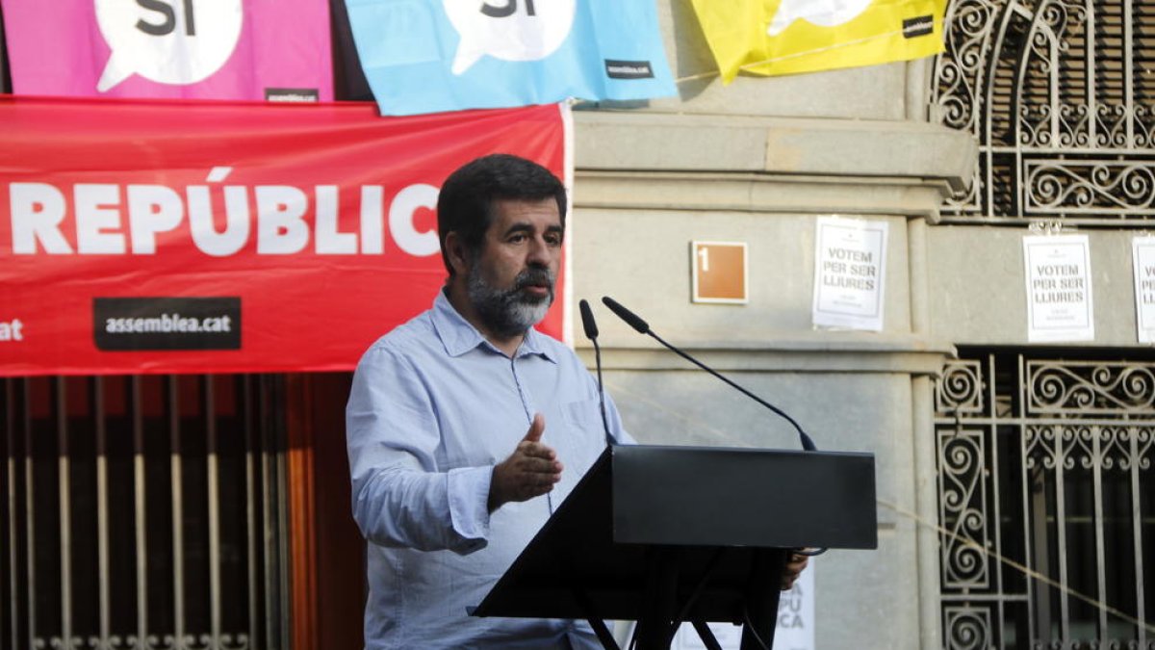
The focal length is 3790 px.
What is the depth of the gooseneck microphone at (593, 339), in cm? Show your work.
Edges: (584, 299), (613, 444)
Real span across the line of sight: about 31.3 cm
Apparent span = sqrt((613 - 584)^2 + (444 - 299)^2) = 148 px
Distance = focal length * real span / apparent span = 3790 * 31.3 / 148 = 801.5 cm
